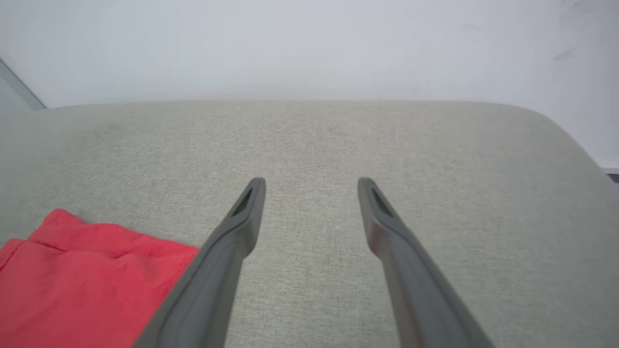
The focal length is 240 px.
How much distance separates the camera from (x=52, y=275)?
202 mm

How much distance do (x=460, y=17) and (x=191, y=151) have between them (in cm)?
52.0

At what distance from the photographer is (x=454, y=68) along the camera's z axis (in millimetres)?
489

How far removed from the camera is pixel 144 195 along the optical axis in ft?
0.886

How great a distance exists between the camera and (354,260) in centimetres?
20.4

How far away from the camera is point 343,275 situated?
19.7 centimetres

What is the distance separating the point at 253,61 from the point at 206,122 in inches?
9.44

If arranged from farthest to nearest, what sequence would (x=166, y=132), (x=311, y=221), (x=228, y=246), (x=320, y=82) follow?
(x=320, y=82) > (x=166, y=132) > (x=311, y=221) > (x=228, y=246)

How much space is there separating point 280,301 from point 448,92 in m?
0.550

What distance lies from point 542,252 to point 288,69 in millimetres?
521

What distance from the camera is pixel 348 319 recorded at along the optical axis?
17.6cm

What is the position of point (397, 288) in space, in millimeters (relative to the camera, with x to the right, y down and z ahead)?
(25, 34, 67)

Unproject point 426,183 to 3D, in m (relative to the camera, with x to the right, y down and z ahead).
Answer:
(0.128, 0.014, 0.256)

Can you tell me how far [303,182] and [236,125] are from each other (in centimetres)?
16.2

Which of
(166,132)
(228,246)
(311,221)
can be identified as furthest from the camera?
(166,132)

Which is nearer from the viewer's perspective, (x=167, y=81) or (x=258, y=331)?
(x=258, y=331)

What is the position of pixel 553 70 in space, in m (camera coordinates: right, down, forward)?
(0.501, -0.204, 0.461)

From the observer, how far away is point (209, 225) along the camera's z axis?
0.236 metres

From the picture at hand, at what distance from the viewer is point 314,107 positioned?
0.398 meters

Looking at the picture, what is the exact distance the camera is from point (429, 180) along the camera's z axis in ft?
0.854

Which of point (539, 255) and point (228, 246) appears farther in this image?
point (539, 255)

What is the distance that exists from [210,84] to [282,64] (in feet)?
0.658

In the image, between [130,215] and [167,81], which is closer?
[130,215]
